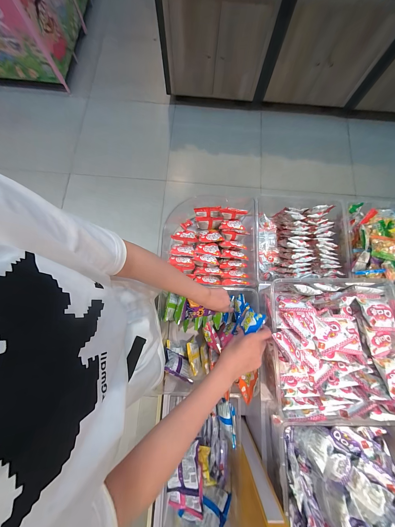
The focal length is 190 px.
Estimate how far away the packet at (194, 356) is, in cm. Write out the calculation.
Opposite edges: (192, 337), (197, 376)
Actual span ≈ 12.1 cm
Span in pixels = √((197 − 192)² + (376 − 337)²) = 39 px
Depth = focal length × actual span / span in pixels = 190 × 12.1 / 39 = 58.9 cm
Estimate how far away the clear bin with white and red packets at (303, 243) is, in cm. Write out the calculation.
Opposite edges: (257, 239), (348, 239)
Actual span ≈ 32.0 cm
Span in pixels = 348 − 257 = 91 px
Depth = focal length × actual span / span in pixels = 190 × 32.0 / 91 = 66.8 cm
